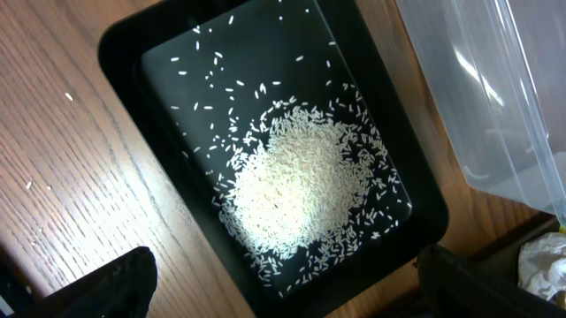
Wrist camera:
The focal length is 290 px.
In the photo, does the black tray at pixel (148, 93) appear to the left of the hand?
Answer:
yes
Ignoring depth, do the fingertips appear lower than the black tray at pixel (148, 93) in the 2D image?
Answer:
Yes.
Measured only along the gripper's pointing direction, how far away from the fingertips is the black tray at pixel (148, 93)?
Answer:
About 158 millimeters.
